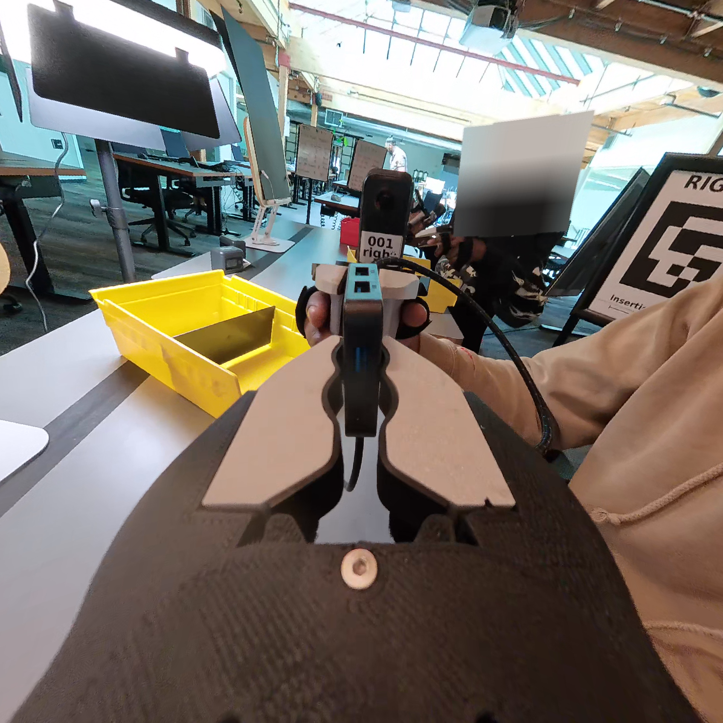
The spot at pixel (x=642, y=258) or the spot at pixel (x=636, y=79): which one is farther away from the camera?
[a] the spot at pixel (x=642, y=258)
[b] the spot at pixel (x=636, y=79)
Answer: b
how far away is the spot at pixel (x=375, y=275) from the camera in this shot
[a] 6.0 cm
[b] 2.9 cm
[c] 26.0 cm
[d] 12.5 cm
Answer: d
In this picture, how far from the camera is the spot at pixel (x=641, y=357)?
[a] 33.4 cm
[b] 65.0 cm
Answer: a
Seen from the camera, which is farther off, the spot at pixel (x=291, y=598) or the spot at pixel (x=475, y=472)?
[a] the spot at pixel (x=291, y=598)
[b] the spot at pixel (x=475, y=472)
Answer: b
